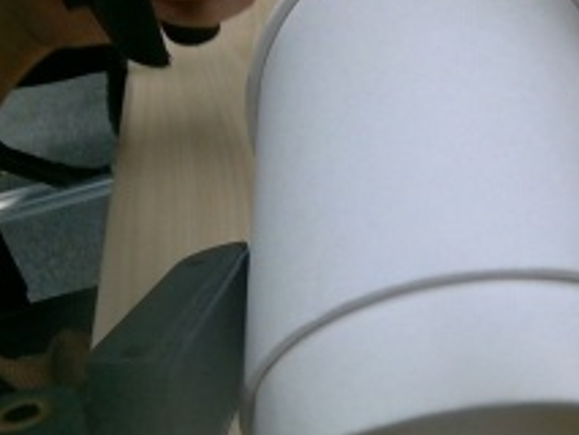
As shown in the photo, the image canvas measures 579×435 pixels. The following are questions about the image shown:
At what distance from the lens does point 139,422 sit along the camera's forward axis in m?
0.06

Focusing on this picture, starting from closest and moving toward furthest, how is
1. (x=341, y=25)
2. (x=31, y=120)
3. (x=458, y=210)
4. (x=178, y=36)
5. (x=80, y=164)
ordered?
1. (x=458, y=210)
2. (x=341, y=25)
3. (x=178, y=36)
4. (x=80, y=164)
5. (x=31, y=120)

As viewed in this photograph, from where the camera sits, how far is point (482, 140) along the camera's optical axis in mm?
65

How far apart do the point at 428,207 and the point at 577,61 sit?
42 millimetres

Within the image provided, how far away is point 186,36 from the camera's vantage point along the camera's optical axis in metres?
0.26

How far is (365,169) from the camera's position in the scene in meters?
0.07

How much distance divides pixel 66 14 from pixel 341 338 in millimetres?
242

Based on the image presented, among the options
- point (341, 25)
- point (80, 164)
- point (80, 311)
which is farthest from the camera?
point (80, 164)

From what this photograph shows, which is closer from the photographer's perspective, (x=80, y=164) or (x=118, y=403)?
(x=118, y=403)

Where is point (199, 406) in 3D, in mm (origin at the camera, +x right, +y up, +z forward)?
(-10, -21, 68)

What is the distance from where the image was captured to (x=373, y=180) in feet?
0.22

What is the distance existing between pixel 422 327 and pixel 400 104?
0.102 feet

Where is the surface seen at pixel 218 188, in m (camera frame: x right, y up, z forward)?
(-0.030, 0.013, 0.279)

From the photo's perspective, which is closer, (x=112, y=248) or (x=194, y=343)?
(x=194, y=343)

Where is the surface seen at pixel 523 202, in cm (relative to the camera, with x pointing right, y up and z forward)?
(2.4, 0.2, 5.8)

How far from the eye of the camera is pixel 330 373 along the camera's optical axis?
5.5 centimetres

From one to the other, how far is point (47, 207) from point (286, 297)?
3.842ft

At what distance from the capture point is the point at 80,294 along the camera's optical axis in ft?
1.45

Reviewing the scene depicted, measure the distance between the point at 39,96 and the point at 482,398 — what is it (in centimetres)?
170.0

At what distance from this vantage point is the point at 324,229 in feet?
0.21

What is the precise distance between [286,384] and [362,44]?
0.160ft

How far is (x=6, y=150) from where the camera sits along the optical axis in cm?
117.0

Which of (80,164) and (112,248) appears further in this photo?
(80,164)
